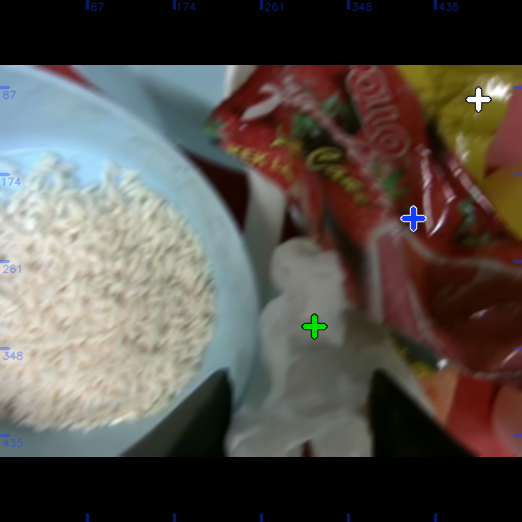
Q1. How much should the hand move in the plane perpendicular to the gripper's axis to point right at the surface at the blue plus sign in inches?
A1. 0.9 inches right; 1.9 inches up

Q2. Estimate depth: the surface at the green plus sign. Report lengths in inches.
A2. 3.4 inches

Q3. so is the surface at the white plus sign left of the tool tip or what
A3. No

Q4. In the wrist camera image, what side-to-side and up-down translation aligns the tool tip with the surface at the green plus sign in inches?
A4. 0.1 inches right; 0.8 inches up

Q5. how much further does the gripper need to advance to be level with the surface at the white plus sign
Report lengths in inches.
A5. 1.6 inches

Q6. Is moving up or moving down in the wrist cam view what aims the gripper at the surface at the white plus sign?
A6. Up

